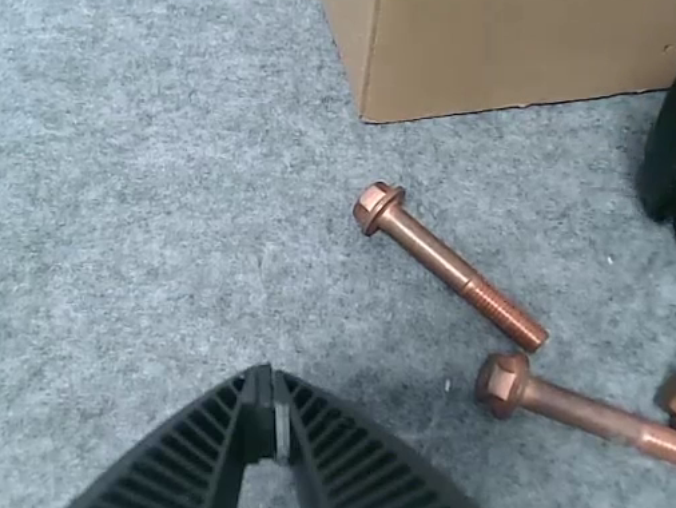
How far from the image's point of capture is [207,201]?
0.713 feet

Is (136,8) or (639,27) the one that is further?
(136,8)

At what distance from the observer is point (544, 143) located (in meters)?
0.244

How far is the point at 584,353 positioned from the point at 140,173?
166 mm

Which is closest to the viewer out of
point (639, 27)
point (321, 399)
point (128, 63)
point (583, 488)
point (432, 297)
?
point (321, 399)

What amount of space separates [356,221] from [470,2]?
8.0 cm

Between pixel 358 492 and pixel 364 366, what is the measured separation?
10.1 cm

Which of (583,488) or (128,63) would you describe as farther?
(128,63)

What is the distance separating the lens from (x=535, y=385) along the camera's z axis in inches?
6.96

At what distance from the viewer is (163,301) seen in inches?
7.67

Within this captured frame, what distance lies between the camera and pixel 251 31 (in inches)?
10.46

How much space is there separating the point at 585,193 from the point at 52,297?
19.3cm

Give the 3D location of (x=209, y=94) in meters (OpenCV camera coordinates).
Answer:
(-0.052, -0.064, 0.244)

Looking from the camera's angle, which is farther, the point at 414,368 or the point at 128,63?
the point at 128,63

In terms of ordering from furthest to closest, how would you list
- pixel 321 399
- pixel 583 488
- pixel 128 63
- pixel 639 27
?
pixel 128 63
pixel 639 27
pixel 583 488
pixel 321 399

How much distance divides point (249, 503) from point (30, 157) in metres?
0.148

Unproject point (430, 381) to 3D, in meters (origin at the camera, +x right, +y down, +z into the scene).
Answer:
(0.029, 0.040, 0.188)

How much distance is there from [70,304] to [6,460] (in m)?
0.050

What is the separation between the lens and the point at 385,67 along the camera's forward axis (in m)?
0.218

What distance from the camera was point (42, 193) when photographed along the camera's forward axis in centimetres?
21.3

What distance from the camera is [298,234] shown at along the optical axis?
0.212 meters

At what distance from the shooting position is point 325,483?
92mm

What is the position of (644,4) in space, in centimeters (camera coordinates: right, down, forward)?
(10.6, -8.6, 21.7)
